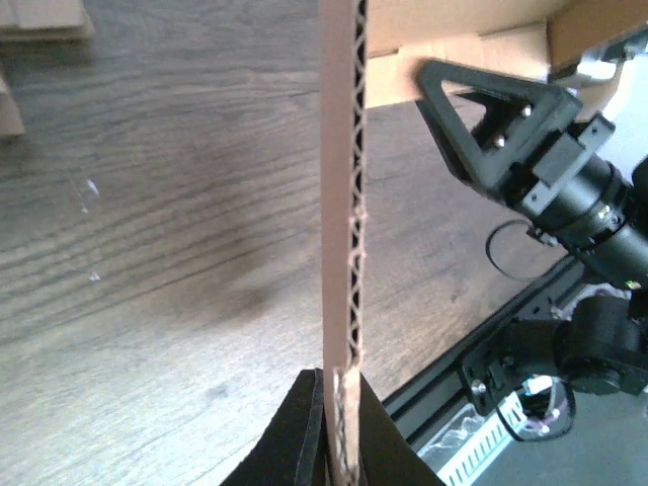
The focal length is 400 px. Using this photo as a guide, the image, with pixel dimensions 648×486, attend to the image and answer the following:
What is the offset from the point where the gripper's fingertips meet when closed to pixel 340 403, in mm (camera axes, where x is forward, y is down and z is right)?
(-30, -9, 1)

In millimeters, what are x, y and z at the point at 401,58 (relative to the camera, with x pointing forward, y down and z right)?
(223, -106, 41)

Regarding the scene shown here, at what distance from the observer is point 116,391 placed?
0.869 feet

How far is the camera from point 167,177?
304 millimetres

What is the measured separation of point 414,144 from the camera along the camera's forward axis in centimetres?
45.2

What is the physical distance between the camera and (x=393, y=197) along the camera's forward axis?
0.421m

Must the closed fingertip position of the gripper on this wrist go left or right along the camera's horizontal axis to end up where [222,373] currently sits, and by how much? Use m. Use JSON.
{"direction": "left", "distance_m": 0.082}

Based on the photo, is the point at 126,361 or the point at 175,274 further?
the point at 175,274

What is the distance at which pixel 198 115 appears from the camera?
32.5 centimetres

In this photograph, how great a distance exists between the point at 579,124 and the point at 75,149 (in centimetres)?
32.1

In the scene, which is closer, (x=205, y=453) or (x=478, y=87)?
(x=478, y=87)

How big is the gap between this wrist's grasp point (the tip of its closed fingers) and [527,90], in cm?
20.6

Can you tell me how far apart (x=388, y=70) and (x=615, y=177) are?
0.153 meters

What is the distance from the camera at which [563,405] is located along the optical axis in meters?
0.502

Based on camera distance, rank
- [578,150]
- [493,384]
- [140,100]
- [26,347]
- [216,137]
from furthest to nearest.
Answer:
[493,384], [216,137], [140,100], [26,347], [578,150]

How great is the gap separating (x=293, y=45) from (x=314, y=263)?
0.215m

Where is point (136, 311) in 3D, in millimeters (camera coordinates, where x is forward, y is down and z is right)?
(279, 46, -136)

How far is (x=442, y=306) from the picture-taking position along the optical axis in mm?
435

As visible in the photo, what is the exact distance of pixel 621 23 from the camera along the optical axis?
20.8cm

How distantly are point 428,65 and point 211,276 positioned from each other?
21.4cm

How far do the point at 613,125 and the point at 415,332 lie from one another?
0.852ft

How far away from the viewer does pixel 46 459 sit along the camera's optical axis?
241mm

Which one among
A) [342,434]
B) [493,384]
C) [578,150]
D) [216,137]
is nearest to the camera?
[342,434]

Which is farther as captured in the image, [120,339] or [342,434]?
[120,339]

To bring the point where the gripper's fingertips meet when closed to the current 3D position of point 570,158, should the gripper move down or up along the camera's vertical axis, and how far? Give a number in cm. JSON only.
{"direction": "up", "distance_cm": 8.2}

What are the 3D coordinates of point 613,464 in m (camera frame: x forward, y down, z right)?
(0.550, 0.305, 0.399)

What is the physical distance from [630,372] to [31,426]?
0.454m
